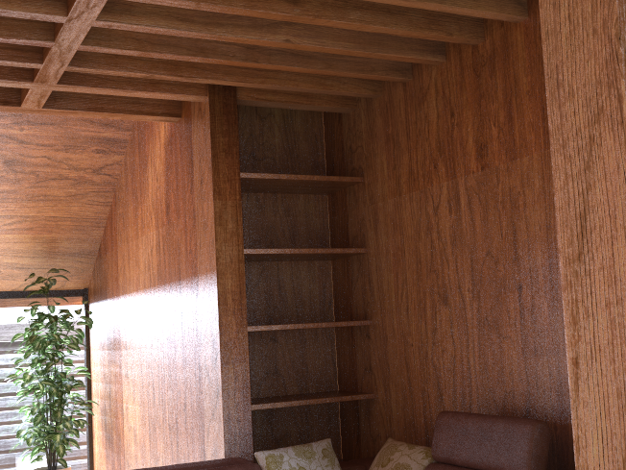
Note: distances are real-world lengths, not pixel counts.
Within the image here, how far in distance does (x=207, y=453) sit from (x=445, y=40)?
7.43 ft

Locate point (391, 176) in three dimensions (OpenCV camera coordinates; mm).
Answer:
(392, -292, 4265)

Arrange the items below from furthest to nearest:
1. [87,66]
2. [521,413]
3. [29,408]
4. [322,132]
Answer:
[29,408]
[322,132]
[87,66]
[521,413]

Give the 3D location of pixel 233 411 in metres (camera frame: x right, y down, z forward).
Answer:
(-0.38, 0.84, 4.04)

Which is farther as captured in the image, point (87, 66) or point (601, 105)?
point (87, 66)

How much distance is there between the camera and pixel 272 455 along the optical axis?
3.77 meters

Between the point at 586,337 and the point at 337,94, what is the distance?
3.59m

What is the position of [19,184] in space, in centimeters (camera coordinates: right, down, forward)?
(-192, -33, 563)

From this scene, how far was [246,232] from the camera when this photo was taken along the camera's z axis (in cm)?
464

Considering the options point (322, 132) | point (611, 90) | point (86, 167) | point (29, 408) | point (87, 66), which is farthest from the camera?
point (29, 408)

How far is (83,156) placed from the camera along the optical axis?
18.3 ft

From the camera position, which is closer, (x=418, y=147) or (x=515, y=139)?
(x=515, y=139)

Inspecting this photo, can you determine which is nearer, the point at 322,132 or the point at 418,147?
the point at 418,147

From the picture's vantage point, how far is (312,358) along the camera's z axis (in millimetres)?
4721

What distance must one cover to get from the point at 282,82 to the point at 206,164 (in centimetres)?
55

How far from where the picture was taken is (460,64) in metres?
3.75

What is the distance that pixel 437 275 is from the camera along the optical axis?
153 inches

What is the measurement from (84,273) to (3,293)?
62 cm

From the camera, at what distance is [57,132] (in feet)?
17.6

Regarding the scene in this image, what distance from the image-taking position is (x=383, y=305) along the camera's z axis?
4.33 m

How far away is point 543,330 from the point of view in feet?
10.7

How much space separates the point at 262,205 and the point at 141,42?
4.60 ft

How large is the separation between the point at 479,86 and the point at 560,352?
118cm
